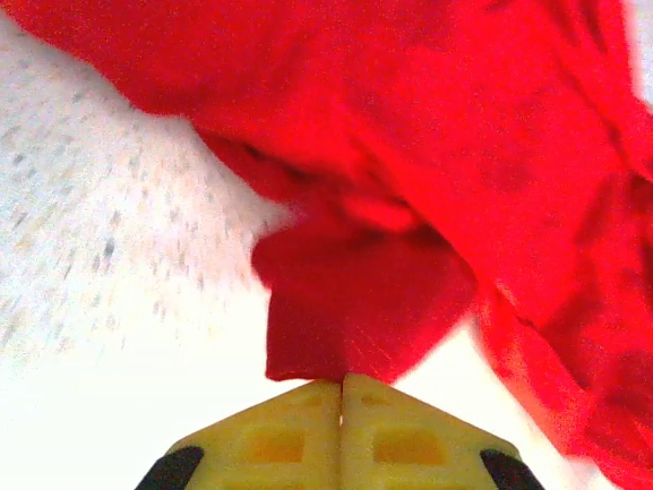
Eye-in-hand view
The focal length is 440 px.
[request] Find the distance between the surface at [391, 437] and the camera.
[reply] 7.0 centimetres
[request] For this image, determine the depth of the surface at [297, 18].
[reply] 18.4 centimetres
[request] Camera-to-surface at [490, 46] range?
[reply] 24.8 centimetres
